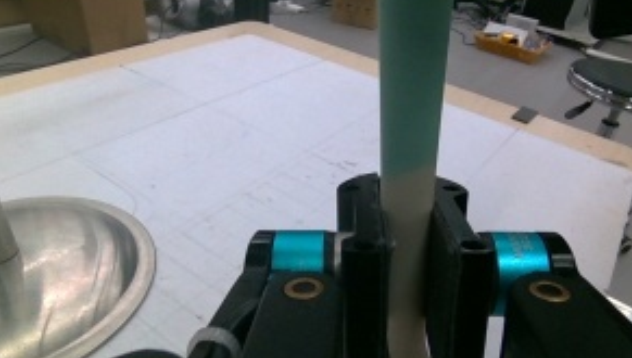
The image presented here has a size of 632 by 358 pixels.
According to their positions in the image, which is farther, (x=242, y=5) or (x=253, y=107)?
(x=242, y=5)

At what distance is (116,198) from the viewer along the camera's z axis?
33.5cm

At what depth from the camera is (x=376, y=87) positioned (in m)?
0.539

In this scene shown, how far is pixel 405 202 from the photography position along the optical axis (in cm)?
8.7

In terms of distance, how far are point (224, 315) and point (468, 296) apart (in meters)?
0.039

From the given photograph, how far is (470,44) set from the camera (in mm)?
2844

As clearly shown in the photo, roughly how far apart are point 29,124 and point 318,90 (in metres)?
0.269

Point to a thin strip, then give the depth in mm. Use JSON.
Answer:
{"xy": [413, 96], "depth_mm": 77}

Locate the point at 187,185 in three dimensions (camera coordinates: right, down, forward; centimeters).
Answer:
(-9.3, 0.5, 35.4)

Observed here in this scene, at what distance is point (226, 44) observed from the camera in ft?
2.027

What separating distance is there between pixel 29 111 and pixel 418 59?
44.4 cm

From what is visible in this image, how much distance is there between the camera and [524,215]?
353 mm

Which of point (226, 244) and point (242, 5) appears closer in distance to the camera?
point (226, 244)

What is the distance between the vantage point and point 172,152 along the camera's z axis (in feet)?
1.281

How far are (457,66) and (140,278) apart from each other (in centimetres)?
246.2

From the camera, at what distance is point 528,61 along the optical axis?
8.543ft

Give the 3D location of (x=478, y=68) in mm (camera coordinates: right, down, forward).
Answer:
(877, -595, 2488)

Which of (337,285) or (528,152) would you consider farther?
(528,152)
